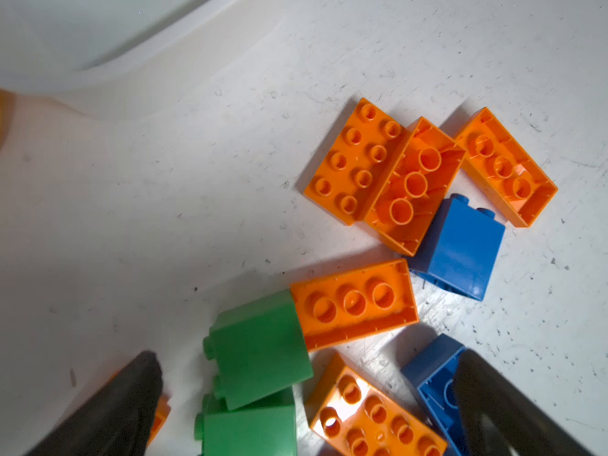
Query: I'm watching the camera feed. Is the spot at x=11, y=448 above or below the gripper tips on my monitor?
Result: below
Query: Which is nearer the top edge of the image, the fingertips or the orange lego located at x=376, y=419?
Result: the fingertips
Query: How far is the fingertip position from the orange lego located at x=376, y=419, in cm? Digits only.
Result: 8.1
